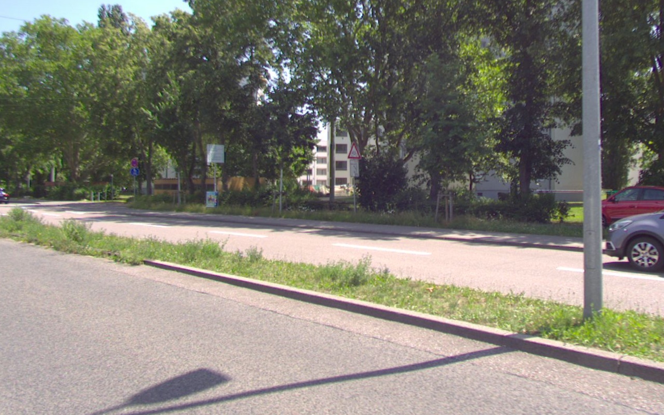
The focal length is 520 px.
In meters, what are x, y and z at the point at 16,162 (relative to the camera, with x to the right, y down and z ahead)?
(-43.49, -6.32, 77.64)

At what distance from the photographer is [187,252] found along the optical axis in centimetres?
1022

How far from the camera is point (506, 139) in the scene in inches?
823

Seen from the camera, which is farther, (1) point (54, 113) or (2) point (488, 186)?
(1) point (54, 113)

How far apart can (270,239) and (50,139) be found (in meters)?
55.2

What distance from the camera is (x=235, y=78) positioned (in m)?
33.2

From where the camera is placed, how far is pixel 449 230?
16566mm

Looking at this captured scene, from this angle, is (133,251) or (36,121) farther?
(36,121)

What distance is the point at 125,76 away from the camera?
43171mm

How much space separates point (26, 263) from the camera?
1024cm

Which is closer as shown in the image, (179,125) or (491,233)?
(491,233)

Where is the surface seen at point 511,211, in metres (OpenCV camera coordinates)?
(7.71, 0.19, 21.59)

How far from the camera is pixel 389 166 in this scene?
86.2 feet

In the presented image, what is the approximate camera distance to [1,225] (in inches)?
688

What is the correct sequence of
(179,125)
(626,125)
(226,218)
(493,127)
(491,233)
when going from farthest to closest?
(179,125) → (226,218) → (493,127) → (626,125) → (491,233)

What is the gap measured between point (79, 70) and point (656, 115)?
54.8m

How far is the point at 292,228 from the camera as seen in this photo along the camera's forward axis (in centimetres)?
1928

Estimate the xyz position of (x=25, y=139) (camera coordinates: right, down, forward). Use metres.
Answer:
(-34.93, -7.77, 63.91)

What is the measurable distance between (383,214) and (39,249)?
1270 centimetres

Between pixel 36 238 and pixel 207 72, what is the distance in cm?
2125

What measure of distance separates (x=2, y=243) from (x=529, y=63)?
60.7 feet

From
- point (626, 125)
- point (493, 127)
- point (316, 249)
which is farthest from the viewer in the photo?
point (493, 127)

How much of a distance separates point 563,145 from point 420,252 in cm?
1300
